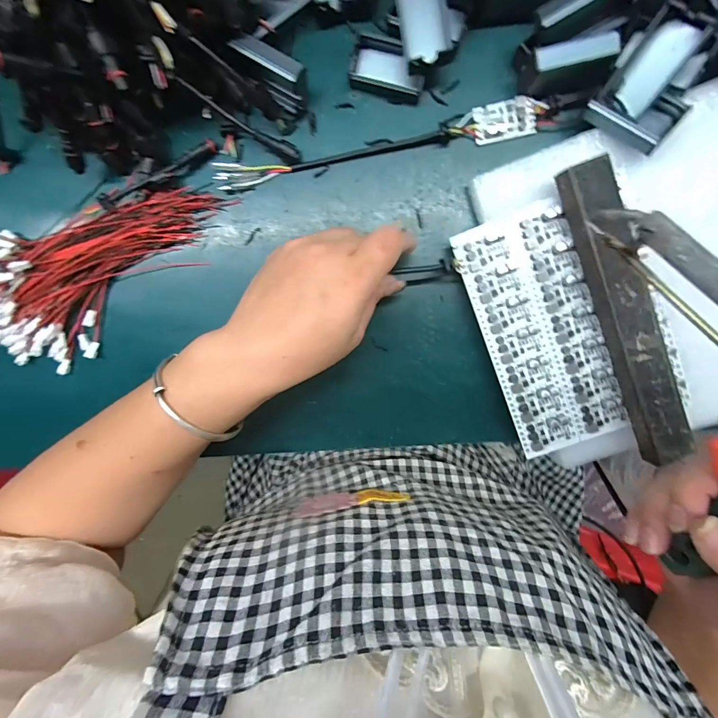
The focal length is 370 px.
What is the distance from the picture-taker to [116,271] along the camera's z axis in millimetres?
297

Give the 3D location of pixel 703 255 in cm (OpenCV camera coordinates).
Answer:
(14.8, -4.5, 15.8)

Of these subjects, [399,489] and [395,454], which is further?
[395,454]

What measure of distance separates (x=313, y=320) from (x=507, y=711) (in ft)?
0.63

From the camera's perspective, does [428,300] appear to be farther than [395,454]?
No

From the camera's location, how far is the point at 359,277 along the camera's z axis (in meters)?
0.20

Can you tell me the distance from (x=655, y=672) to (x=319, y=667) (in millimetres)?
162

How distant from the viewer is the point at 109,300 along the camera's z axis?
0.991ft

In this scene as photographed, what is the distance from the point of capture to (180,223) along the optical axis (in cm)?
28.5

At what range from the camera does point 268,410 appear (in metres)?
0.29

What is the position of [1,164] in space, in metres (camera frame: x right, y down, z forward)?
(-0.278, -0.151, 0.286)

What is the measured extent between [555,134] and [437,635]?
0.30 m

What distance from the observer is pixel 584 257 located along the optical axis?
0.24 m

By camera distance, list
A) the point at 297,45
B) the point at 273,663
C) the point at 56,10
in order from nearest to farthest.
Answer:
the point at 273,663 < the point at 56,10 < the point at 297,45

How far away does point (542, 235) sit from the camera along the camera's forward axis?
0.839ft

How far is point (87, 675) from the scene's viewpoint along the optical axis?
5.27 inches

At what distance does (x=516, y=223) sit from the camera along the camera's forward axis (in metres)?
0.26

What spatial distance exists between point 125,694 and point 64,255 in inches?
11.25

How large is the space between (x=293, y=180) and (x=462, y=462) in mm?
280

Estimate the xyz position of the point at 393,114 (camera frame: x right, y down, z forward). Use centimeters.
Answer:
(2.5, -17.7, 26.6)

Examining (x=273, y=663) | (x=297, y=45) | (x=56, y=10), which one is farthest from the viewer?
(x=297, y=45)

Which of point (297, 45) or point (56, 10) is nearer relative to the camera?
point (56, 10)

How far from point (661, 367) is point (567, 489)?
0.23 metres
